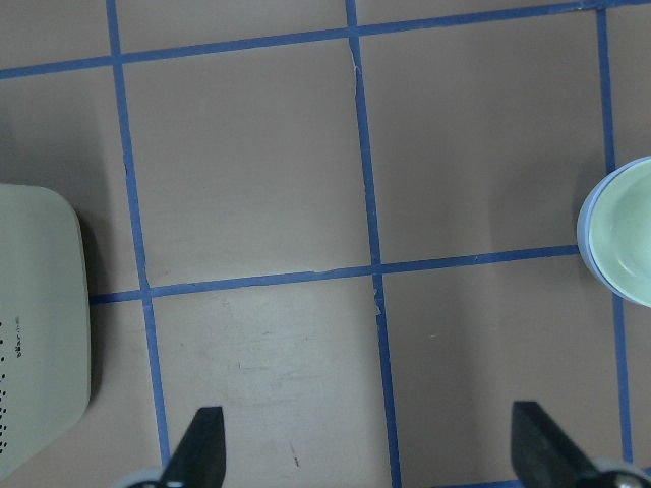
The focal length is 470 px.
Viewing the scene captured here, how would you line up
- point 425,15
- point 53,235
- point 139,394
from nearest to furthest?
point 53,235 → point 425,15 → point 139,394

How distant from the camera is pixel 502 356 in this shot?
1.576ft

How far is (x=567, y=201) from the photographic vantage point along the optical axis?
47.0cm

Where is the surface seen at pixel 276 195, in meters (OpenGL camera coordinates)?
(-0.055, 0.048, -0.478)

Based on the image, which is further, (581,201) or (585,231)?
(581,201)

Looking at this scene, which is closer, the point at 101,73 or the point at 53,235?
the point at 53,235

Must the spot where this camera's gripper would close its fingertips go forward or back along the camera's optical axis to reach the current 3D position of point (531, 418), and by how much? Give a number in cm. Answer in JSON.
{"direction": "back", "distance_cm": 2.8}

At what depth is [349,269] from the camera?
18.89 inches

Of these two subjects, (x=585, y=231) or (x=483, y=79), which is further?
(x=483, y=79)

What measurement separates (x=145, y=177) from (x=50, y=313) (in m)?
0.157

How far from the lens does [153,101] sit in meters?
0.476

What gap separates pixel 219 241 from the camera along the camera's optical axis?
1.582 feet

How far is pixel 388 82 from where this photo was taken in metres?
0.468

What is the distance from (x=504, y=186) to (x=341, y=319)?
212mm

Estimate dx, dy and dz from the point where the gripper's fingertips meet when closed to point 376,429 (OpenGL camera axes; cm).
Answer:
(3.7, -13.5, -32.8)

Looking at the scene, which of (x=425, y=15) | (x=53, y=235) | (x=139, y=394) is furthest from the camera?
(x=139, y=394)

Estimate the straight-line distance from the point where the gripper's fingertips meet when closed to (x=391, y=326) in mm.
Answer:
327

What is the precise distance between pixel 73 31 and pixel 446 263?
0.444 meters

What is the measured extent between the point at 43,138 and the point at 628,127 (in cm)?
59.0

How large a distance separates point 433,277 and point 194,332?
0.829 ft

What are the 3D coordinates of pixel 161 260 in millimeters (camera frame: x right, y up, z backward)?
(-174, -18, -485)

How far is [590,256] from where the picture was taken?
1.414ft

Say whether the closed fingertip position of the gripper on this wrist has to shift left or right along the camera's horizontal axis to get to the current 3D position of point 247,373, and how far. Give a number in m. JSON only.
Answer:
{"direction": "left", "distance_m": 0.097}

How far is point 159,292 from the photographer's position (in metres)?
0.486

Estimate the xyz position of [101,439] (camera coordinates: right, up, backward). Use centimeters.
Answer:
(-24.3, -20.9, -49.8)

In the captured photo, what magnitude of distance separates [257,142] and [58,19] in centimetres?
23.7

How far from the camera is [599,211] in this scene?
438 millimetres
